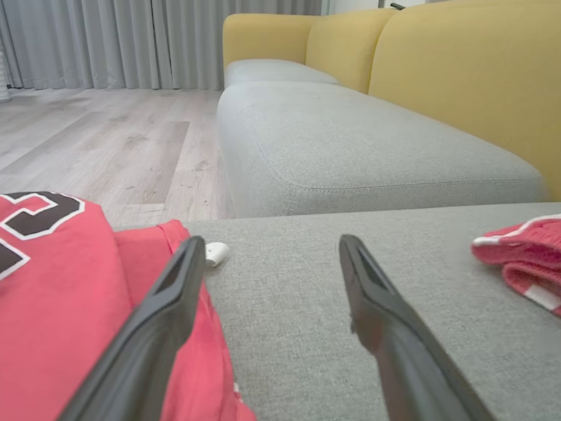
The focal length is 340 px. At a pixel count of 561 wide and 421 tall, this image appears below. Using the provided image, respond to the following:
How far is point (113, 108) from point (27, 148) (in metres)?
0.94

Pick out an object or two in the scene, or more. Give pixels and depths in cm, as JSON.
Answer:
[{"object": "jersey", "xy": [0, 315], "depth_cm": 14.6}, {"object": "wooden floor", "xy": [69, 142], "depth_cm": 170.9}]

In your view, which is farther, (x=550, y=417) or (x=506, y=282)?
(x=506, y=282)

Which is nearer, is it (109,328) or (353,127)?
(109,328)

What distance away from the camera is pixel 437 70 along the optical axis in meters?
1.05

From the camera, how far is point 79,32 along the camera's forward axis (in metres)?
2.99

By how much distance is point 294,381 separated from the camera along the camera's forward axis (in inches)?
6.79

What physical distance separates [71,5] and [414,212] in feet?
12.05

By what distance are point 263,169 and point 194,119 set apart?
1772mm

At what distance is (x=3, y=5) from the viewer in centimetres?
278.4

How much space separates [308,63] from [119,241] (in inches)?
101.89

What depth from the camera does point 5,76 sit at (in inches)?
98.25

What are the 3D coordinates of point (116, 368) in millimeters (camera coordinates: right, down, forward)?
(-30, 29, 59)

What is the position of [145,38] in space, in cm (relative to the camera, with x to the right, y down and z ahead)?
(-125.2, -159.4, 310.3)

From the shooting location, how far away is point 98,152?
62.14 inches

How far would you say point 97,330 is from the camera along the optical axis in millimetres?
142

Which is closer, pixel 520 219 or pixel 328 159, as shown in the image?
pixel 520 219

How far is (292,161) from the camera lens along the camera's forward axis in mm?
595
